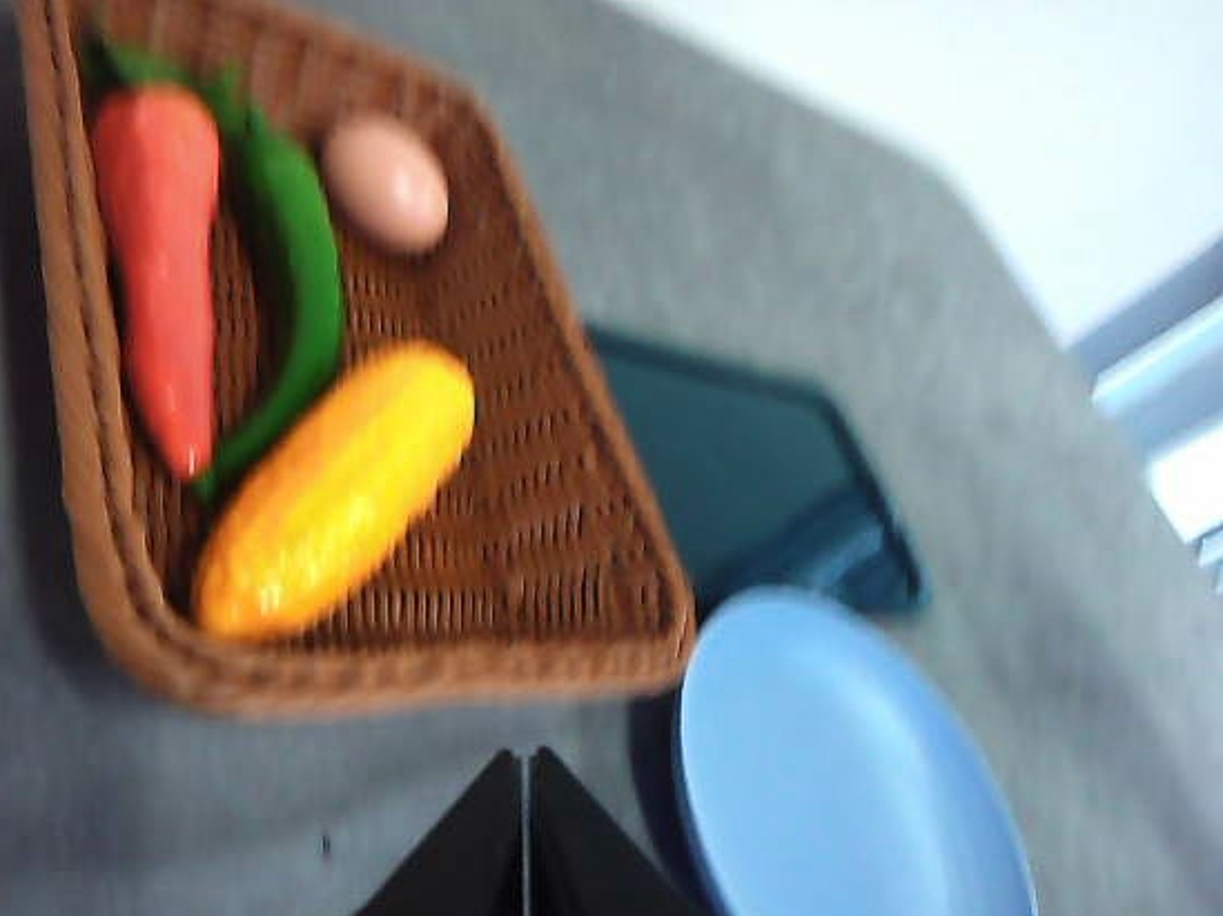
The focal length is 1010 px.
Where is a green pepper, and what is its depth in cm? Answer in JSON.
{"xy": [295, 279], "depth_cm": 35.5}
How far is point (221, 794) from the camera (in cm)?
28.5
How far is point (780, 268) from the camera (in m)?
0.723
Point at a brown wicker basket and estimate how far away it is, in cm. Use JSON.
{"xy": [535, 556], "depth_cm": 37.2}
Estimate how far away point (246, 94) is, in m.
0.409
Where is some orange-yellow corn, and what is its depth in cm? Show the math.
Position in the image: (335, 486)
Edges: (277, 446), (390, 553)
Apparent span = sqrt((390 - 277)**2 + (553 - 446)**2) = 156 px
Physical span ~ 4.7 cm
Depth = focal length * physical span / apparent span = 1010 * 4.7 / 156 = 30.4 cm
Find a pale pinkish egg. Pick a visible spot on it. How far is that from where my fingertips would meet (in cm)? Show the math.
Where the fingertips would meet: pixel (535, 777), depth ~ 12.3 cm
Pale pinkish egg: pixel (384, 183), depth ~ 41.4 cm
Forward = object depth - fingertip depth = 41.4 - 12.3 = 29.1 cm
Right of the fingertips ~ -5.9 cm
Down from the fingertips ~ -17.3 cm
Distance = sqrt(forward**2 + right**2 + down**2) = sqrt(29.1**2 + (-5.9)**2 + (-17.3)**2) = 34.4 cm
